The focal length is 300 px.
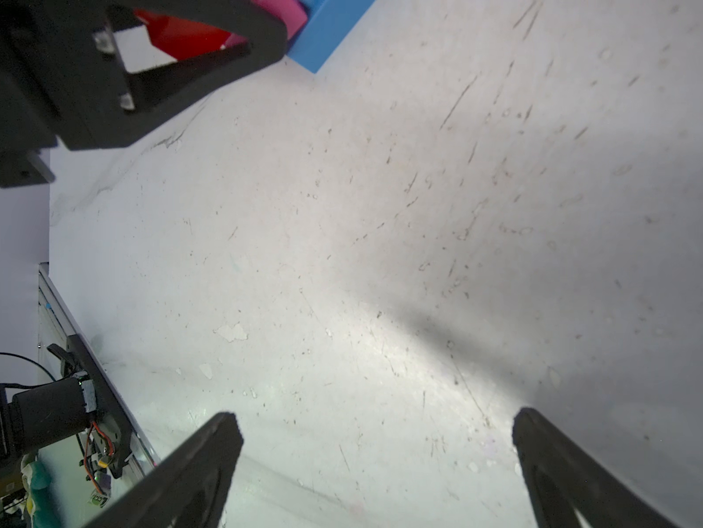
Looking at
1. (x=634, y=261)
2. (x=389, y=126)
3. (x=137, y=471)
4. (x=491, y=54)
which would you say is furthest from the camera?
(x=137, y=471)

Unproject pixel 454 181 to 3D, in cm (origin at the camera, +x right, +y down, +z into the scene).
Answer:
(4.2, -3.1, 11.6)

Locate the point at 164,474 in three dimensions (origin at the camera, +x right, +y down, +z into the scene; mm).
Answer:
(-43, 46, 73)

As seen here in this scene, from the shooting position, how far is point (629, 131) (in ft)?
0.27

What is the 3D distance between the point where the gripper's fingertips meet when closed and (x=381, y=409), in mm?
50

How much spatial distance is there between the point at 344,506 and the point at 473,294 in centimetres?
12.9

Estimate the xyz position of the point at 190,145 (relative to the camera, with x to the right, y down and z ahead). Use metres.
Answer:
(-0.122, -0.085, 0.235)

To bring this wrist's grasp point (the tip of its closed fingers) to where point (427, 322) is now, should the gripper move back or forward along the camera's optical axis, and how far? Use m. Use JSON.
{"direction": "forward", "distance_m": 0.031}

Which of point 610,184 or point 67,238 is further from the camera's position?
point 67,238

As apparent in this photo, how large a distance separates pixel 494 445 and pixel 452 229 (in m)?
0.08

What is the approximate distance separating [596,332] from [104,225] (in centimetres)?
45.3

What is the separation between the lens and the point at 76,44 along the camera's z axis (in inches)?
3.69

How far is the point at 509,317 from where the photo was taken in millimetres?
107

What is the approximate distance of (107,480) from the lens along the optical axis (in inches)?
15.30

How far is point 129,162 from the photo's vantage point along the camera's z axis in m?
0.31

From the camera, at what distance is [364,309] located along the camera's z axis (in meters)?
0.15

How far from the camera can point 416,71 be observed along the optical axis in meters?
0.12

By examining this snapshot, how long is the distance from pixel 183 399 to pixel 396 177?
25.2cm

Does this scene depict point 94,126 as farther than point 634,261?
Yes

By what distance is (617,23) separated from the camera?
84mm

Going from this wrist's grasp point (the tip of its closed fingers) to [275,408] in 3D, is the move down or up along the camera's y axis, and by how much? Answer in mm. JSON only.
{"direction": "down", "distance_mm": 35}

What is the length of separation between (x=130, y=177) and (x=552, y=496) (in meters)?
0.38

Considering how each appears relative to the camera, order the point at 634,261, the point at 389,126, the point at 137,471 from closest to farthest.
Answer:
the point at 634,261 < the point at 389,126 < the point at 137,471

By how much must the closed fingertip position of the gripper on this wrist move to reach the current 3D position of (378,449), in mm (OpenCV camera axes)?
(6, 35, 50)

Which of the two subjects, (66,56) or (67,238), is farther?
(67,238)

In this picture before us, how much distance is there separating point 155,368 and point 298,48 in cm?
28.7

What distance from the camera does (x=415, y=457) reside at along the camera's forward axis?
0.438ft
